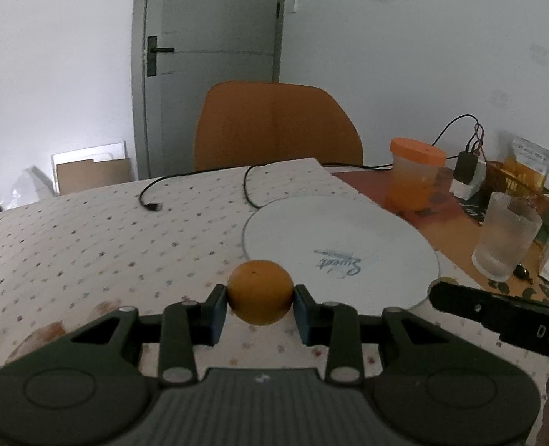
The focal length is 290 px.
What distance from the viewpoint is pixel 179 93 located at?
140.9 centimetres

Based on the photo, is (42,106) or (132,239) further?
(42,106)

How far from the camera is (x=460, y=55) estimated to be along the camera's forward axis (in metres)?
0.626

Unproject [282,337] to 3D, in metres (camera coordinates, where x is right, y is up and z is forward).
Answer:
(0.007, -0.092, 0.217)

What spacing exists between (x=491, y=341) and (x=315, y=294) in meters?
0.196

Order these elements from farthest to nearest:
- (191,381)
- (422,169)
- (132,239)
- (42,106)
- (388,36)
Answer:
1. (42,106)
2. (388,36)
3. (422,169)
4. (132,239)
5. (191,381)

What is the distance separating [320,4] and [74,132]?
4.815 ft

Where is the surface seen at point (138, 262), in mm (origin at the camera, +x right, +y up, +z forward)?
(-144, -42, 277)

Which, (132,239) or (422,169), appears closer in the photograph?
(132,239)

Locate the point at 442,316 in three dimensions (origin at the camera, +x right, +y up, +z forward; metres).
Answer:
(0.170, -0.093, 0.241)

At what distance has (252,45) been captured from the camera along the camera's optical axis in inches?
56.80

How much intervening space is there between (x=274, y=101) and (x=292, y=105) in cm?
5.1

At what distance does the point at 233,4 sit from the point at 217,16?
0.410 feet

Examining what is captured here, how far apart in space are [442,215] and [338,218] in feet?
0.786

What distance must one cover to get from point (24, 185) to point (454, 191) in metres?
1.758

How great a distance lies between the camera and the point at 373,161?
43.65 inches

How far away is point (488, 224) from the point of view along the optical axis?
29.5cm

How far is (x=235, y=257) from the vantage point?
298mm

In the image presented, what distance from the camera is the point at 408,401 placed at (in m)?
0.047

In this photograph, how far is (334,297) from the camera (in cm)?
25.5

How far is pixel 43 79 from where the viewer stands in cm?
100.1

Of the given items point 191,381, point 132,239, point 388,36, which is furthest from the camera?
point 388,36

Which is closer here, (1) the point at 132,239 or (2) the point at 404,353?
(2) the point at 404,353
